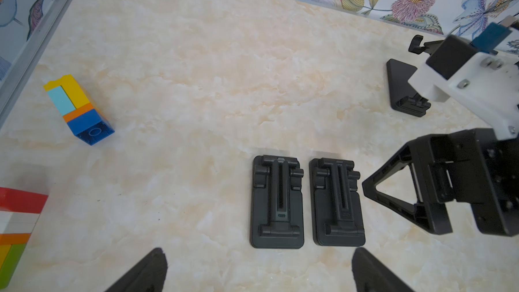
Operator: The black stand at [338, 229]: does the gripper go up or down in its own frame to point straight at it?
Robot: Shift down.
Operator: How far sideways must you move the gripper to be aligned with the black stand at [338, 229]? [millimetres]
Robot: 102 mm to the right, roughly.
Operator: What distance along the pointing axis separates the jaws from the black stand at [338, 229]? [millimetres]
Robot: 118 mm forward.
